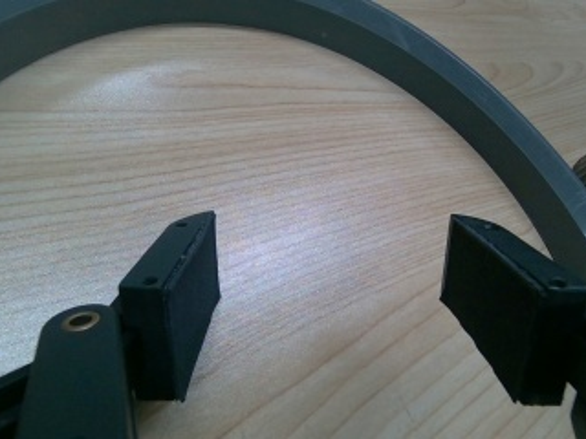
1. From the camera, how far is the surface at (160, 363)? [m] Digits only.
0.066
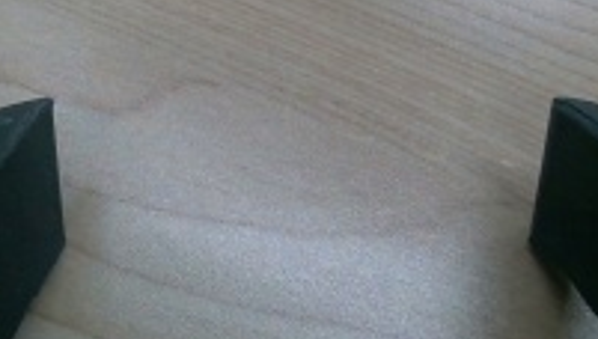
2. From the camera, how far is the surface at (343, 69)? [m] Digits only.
0.120
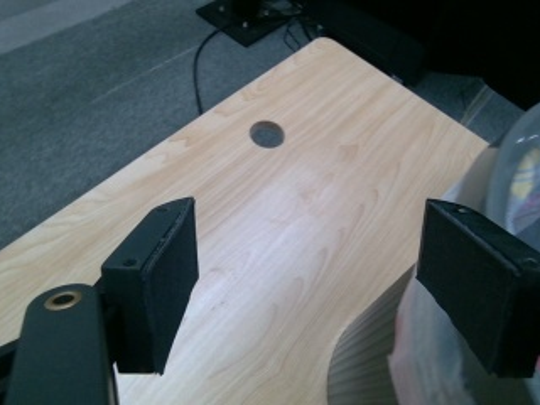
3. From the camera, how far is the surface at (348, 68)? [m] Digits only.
0.609
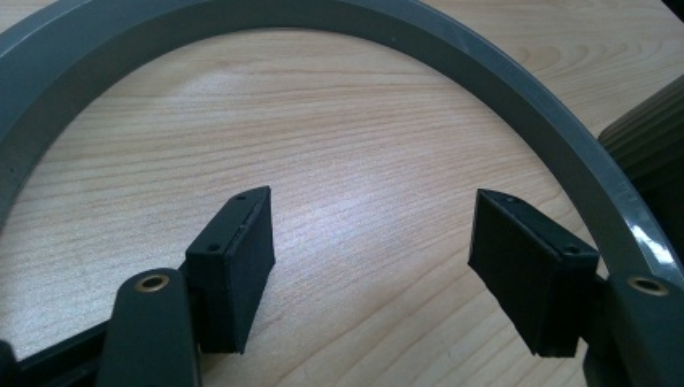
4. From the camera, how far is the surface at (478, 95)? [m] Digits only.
0.189
